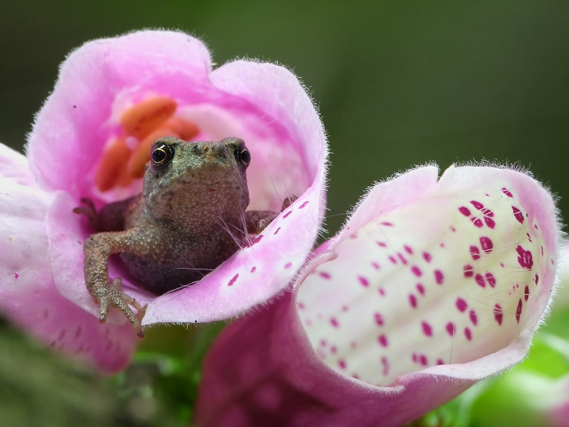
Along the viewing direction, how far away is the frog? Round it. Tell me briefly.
Maybe 3 in.
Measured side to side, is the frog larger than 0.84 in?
no
